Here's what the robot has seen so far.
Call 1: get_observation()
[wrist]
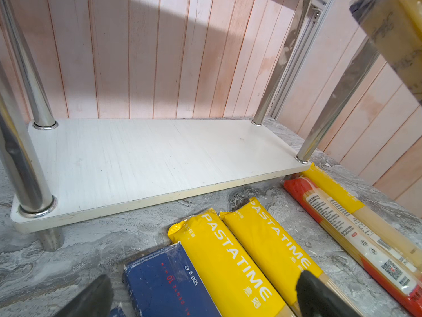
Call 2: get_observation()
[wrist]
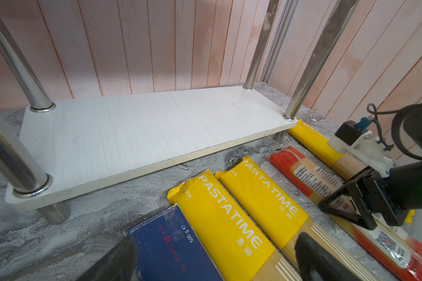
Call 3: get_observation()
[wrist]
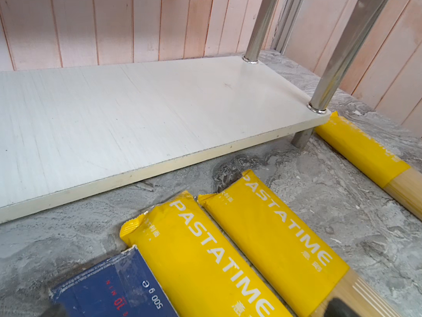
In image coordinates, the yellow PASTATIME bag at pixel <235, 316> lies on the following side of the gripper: right.
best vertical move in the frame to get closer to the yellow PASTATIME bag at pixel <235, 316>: down
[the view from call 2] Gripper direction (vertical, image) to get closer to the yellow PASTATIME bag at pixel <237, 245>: down.
